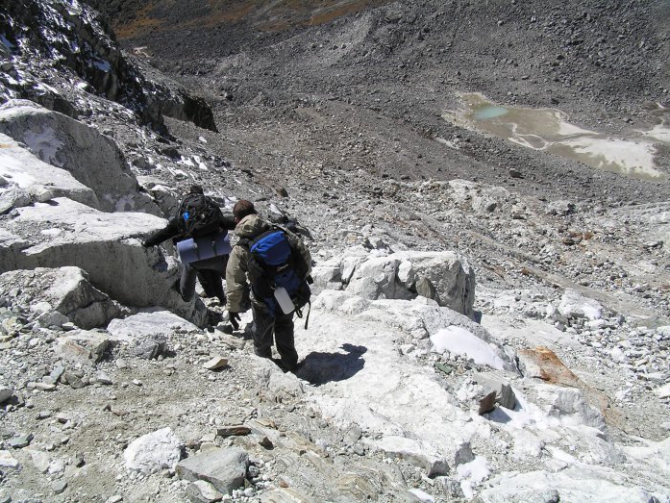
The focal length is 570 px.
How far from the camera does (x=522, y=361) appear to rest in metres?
6.22

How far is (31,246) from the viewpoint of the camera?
4.54 metres

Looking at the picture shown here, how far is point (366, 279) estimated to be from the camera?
22.1ft

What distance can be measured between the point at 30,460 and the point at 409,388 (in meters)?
2.53

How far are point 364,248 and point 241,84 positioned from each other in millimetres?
19496

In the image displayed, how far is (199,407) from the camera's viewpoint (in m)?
3.48

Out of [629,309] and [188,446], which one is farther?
[629,309]

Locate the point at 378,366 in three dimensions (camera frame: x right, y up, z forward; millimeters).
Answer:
(351, -935, 4621)

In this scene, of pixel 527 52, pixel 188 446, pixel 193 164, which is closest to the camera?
pixel 188 446

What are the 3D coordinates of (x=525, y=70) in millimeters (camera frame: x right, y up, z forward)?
(9233, 8766, 27648)

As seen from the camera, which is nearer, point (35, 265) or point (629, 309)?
point (35, 265)

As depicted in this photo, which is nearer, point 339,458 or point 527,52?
point 339,458

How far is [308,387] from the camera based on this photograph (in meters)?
4.28

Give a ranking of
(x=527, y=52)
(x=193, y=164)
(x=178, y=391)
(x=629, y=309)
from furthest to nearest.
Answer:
(x=527, y=52)
(x=193, y=164)
(x=629, y=309)
(x=178, y=391)

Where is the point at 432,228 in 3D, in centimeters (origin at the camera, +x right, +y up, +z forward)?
(222, 53, 1305)

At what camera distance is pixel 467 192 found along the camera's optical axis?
15.3 m

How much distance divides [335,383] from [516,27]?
3008cm

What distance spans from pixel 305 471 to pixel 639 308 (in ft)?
29.8

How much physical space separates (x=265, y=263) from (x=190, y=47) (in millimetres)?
36475

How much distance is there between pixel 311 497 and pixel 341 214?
31.2 ft

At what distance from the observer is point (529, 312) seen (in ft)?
28.3

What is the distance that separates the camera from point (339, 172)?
54.1 feet

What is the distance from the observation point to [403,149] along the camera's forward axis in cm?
1833
